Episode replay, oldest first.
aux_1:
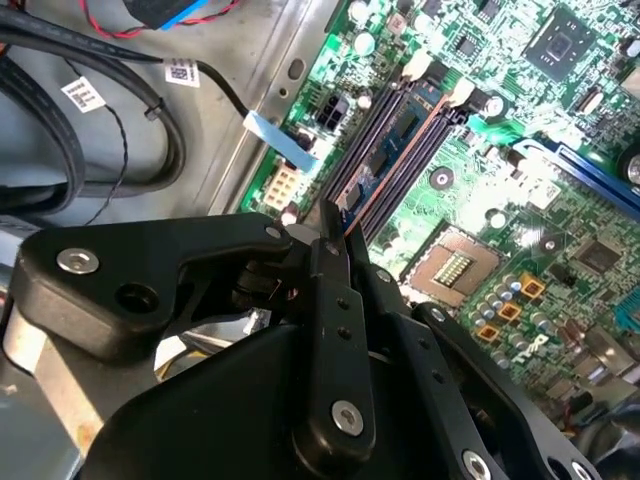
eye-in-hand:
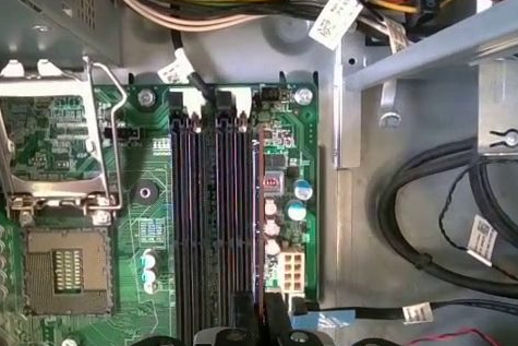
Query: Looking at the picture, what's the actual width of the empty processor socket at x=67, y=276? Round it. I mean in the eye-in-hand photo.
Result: 0.04 m
